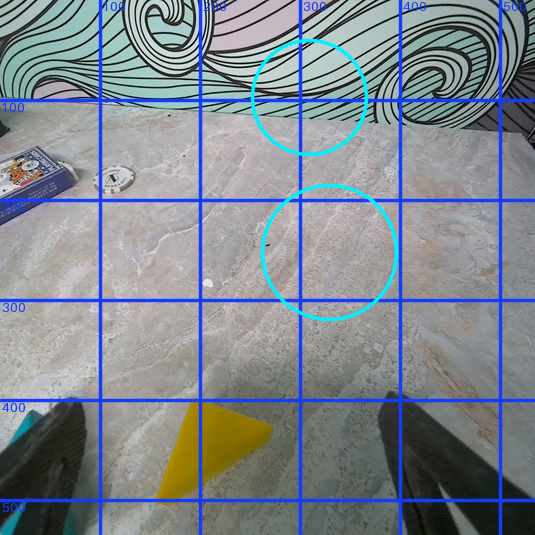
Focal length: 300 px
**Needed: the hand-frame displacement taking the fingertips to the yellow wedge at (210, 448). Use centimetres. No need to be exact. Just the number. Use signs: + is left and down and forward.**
[1, 5, 3]

